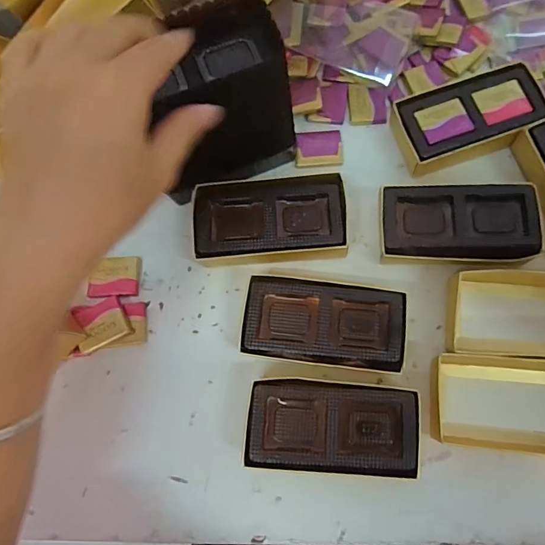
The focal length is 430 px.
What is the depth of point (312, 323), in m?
0.300
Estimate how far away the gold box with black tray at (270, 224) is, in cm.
33.7
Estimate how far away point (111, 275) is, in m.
0.338
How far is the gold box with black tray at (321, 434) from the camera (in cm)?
29.8
